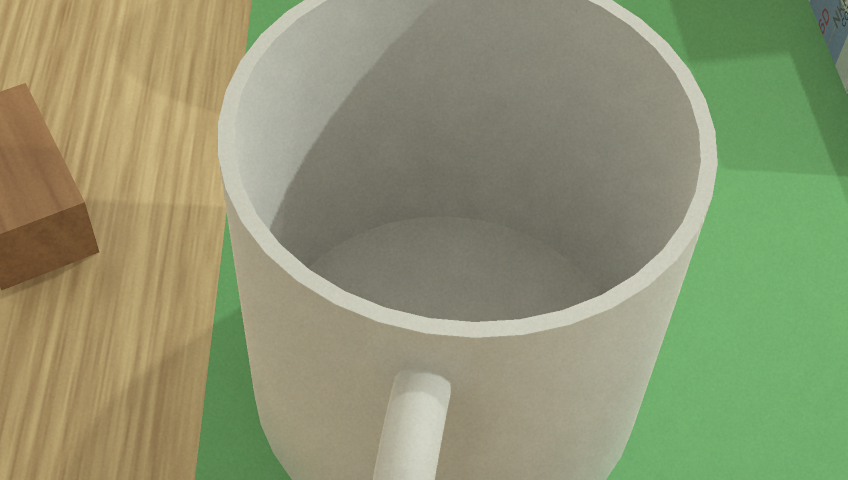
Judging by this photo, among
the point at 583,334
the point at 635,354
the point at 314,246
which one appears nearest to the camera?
the point at 583,334

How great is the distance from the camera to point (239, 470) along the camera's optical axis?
0.284 meters

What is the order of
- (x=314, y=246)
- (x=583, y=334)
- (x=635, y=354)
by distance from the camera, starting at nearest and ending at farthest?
(x=583, y=334) → (x=635, y=354) → (x=314, y=246)

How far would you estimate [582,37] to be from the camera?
0.262 meters

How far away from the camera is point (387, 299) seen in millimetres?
308

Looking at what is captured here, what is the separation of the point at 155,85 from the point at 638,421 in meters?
0.162

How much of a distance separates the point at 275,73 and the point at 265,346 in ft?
0.177

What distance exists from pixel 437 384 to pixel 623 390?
0.048m

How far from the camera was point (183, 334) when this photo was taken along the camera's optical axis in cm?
30.5

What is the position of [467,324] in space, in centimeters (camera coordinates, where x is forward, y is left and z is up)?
(20.6, -0.7, -1.4)

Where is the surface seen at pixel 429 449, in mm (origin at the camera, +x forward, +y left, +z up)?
(206, -1, -34)

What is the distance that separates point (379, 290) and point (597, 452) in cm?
7.4

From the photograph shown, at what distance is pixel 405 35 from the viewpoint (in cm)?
27.0

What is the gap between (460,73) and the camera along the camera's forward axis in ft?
0.924

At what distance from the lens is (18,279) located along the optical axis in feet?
1.020

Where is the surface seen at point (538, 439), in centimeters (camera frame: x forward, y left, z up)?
(23.8, -2.2, -3.8)

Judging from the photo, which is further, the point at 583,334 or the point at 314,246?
the point at 314,246

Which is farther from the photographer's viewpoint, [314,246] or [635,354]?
[314,246]

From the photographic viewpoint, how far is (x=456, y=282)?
0.311m

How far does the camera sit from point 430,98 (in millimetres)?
288

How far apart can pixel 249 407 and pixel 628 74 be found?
0.115 meters

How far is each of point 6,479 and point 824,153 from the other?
0.226m
